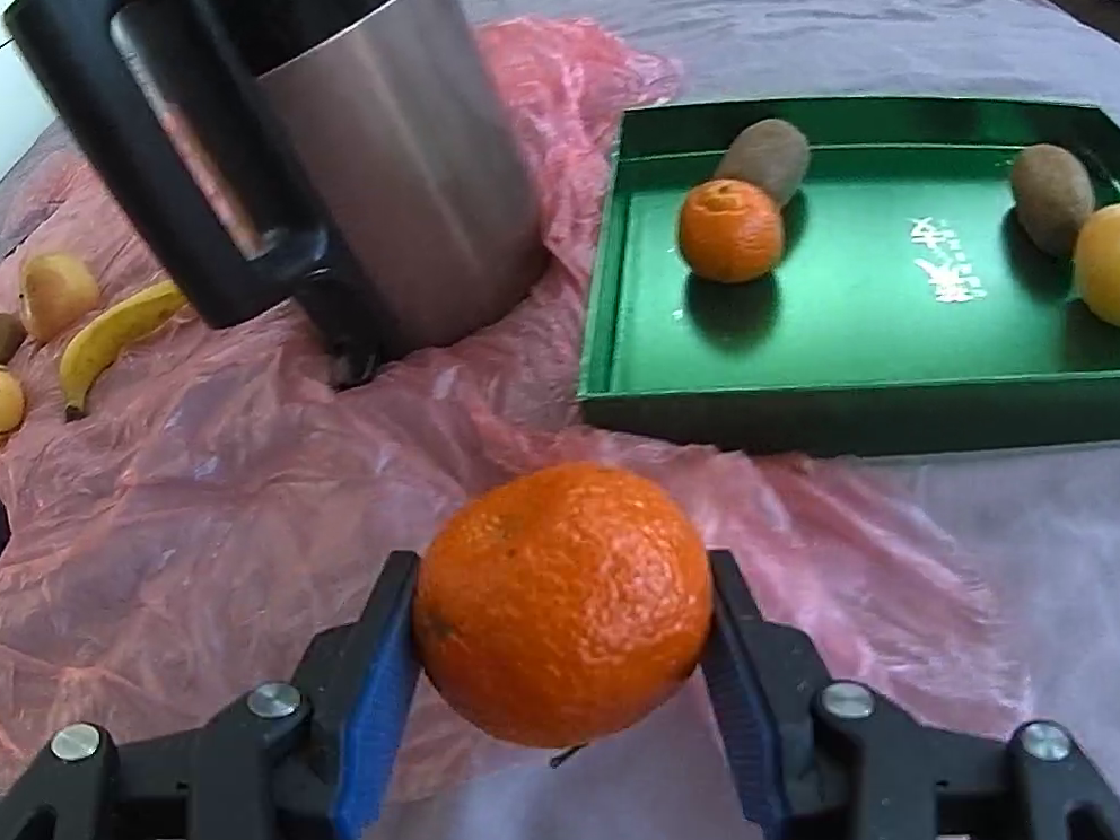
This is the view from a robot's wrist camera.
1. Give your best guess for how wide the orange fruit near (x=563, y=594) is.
Measured across, the orange fruit near (x=563, y=594) comes to 4.4 cm.
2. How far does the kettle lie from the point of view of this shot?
From where the picture was taken, the kettle is about 20.7 cm away.
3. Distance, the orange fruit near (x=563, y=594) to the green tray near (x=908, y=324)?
In the real scene, the orange fruit near (x=563, y=594) and the green tray near (x=908, y=324) are separated by 22.1 cm, point to point.
